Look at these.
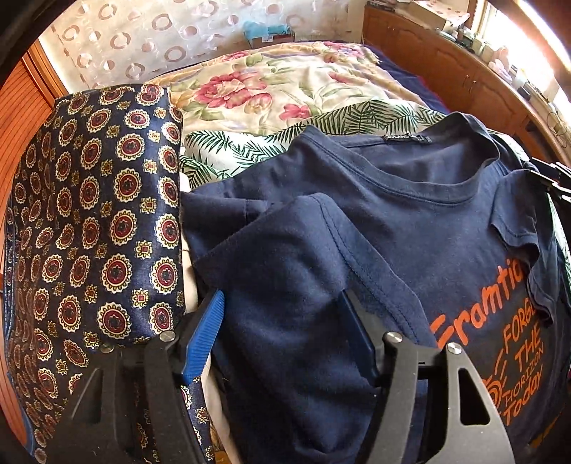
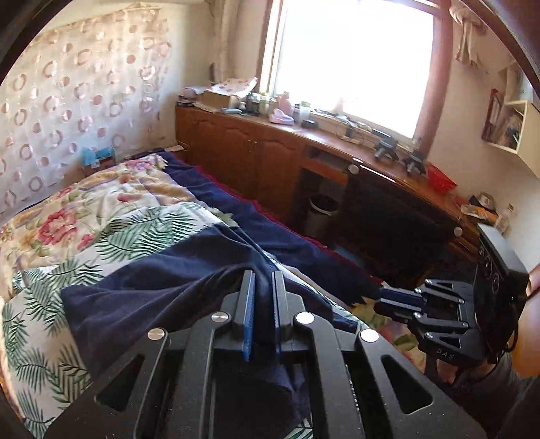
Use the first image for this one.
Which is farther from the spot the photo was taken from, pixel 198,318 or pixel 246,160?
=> Pixel 246,160
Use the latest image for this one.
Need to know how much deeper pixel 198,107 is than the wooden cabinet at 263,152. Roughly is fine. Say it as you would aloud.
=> Two hundred twelve millimetres
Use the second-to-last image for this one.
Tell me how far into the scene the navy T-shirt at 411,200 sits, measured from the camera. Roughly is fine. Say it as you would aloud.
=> One hundred thirty-five millimetres
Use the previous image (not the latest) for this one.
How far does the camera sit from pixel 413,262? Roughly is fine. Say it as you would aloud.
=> One hundred nineteen millimetres
